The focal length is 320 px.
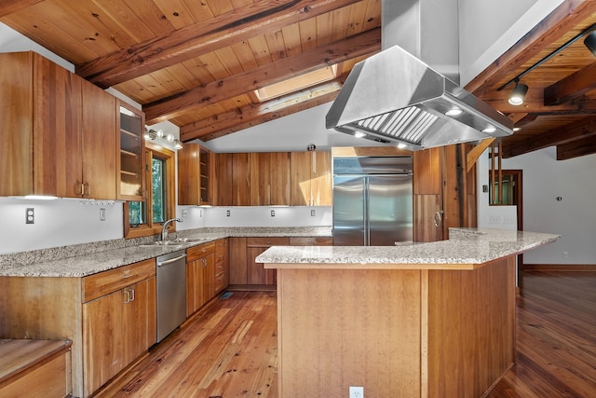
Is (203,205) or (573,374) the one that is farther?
(203,205)

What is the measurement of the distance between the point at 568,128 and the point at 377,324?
4.85m

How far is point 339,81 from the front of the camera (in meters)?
4.50

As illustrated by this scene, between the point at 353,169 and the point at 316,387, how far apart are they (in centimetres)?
344

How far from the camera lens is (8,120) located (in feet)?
6.17

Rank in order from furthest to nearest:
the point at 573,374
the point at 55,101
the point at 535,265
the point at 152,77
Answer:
the point at 535,265 > the point at 152,77 > the point at 573,374 > the point at 55,101

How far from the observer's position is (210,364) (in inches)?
102

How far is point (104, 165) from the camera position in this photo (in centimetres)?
243

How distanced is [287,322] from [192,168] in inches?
127

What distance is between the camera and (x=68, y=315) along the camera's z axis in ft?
6.53

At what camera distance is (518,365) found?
2555mm

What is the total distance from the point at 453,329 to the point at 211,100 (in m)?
3.10

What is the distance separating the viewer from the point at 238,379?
237 cm

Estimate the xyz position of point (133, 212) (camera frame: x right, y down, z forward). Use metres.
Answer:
(-1.83, 0.16, 3.51)

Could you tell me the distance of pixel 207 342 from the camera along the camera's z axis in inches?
119

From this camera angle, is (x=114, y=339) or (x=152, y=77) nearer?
(x=114, y=339)

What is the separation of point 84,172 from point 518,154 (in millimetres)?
6741

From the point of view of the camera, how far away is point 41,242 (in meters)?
2.30

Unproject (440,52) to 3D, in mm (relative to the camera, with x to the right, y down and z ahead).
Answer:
(1094, -1119, 2414)

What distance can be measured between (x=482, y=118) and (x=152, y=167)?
3430mm

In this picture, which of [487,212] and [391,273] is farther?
[487,212]

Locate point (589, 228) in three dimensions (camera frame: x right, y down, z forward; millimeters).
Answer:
(5550, 568, 6016)

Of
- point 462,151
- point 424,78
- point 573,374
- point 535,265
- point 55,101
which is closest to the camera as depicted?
point 424,78
